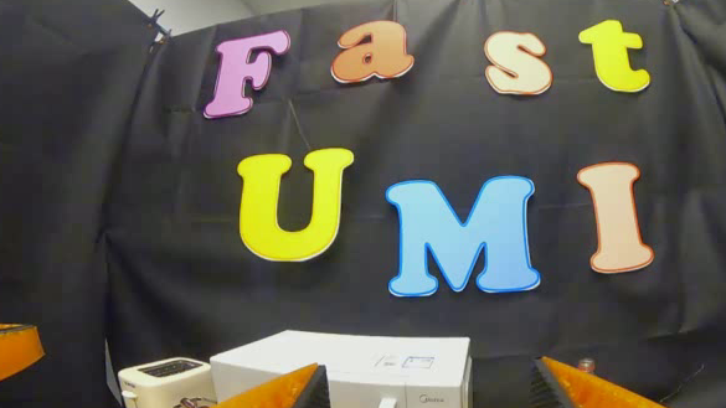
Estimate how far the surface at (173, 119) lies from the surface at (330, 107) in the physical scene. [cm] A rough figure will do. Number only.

53

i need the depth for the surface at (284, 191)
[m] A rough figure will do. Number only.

1.01

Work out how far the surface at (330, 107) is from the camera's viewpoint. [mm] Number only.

1036

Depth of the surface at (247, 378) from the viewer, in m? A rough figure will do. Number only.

0.57

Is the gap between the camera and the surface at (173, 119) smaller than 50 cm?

No

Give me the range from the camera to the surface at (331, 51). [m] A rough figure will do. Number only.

1.08

